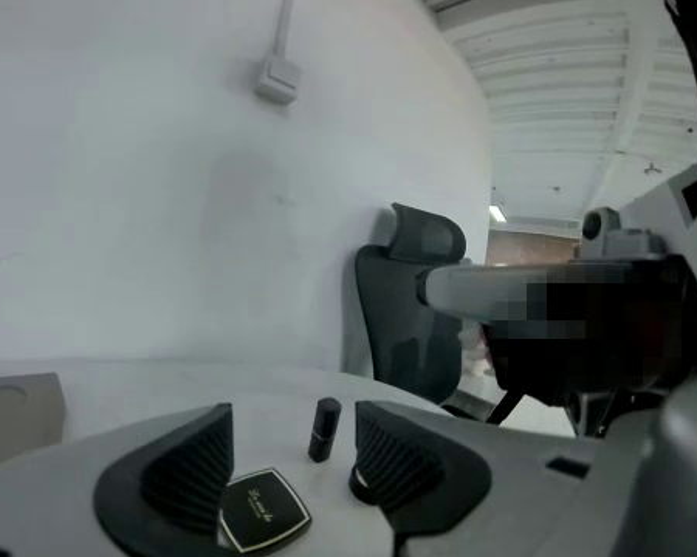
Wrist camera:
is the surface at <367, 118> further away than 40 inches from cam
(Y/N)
N.

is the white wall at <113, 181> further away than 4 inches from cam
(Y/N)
Y.

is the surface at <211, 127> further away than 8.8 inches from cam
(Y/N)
Y.

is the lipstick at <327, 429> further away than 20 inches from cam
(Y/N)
N.

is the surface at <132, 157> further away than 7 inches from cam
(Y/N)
Y.

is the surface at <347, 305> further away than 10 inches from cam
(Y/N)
Y.

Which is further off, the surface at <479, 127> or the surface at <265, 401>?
surface at <479, 127>

